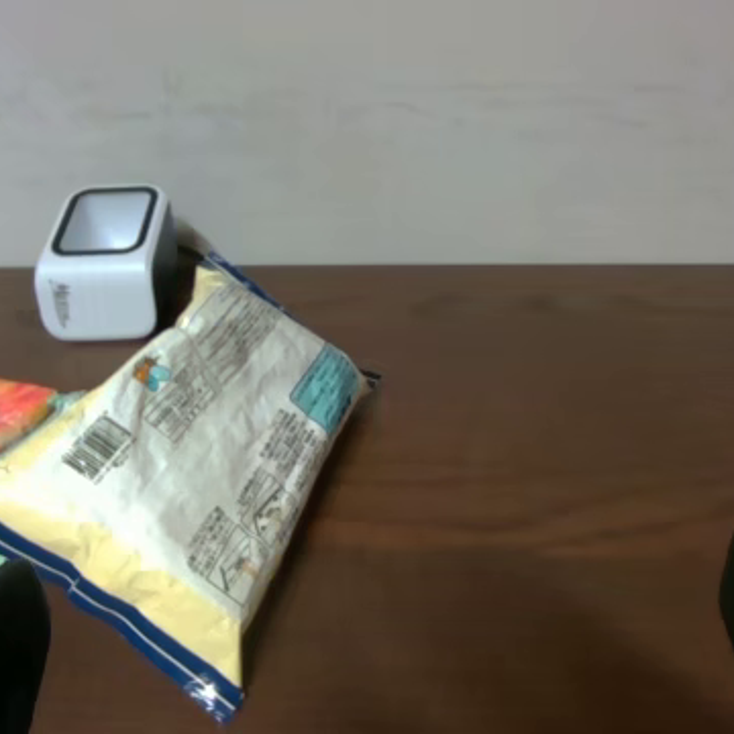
The gripper's remaining advance to be level with the packet at [143, 498] is fourteen centimetres.
The sideways correction needed to align the end effector with the packet at [143, 498] is nine centimetres left.
